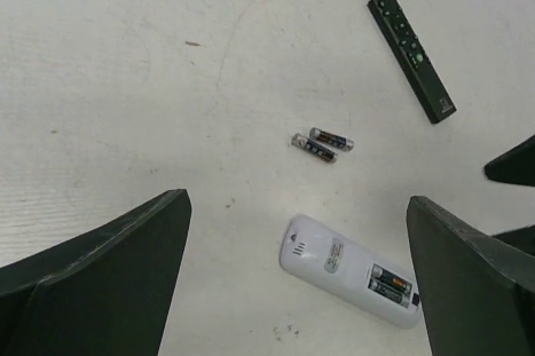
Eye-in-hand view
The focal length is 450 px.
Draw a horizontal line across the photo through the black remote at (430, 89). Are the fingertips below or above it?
below
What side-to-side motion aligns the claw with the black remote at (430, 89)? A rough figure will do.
13 cm right
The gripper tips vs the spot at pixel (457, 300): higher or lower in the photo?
higher
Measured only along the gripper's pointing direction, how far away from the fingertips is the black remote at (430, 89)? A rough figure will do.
28 cm
